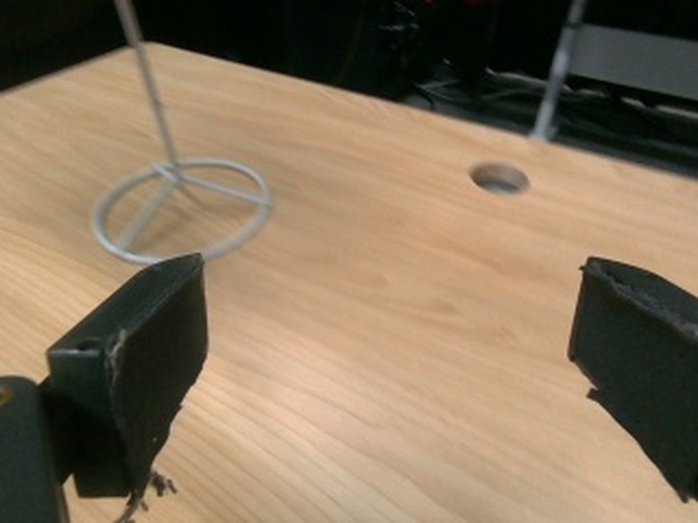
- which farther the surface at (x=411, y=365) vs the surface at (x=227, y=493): surface at (x=411, y=365)
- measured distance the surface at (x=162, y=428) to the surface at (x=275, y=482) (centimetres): 16
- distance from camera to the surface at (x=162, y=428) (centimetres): 8
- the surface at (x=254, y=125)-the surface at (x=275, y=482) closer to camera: surface at (x=275, y=482)
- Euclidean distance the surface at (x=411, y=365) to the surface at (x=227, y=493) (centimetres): 12
